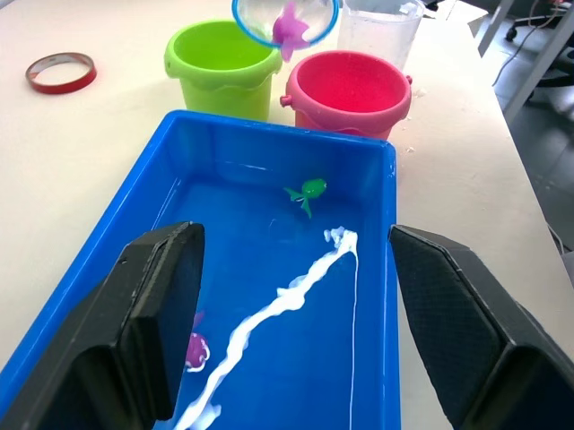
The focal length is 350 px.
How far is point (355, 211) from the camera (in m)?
0.305
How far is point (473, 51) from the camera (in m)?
0.561
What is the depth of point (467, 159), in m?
0.395
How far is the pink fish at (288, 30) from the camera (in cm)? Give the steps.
Real size ≈ 2.8 cm
Edge pixels: (273, 40), (304, 22)
Size in the image = √((304 - 273)² + (40 - 22)²) = 36 px
Depth = focal length × real size / size in the image = 350 × 2.8 / 36 = 27.2 cm
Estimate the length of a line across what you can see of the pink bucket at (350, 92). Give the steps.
Real size ≈ 10.4 cm
Edge pixels: (287, 83), (410, 101)
Size in the image = √((410 - 287)² + (101 - 83)²) = 124 px
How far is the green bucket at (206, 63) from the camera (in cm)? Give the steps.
Real size ≈ 9.7 cm
Edge pixels: (164, 57), (271, 74)
Size in the image = √((271 - 164)² + (74 - 57)²) = 108 px
Depth = focal length × real size / size in the image = 350 × 9.7 / 108 = 31.4 cm
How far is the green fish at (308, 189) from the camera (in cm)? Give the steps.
Real size ≈ 2.8 cm
Edge pixels: (299, 200), (320, 178)
Size in the image = √((320 - 299)² + (200 - 178)²) = 30 px
Depth = focal length × real size / size in the image = 350 × 2.8 / 30 = 32.7 cm
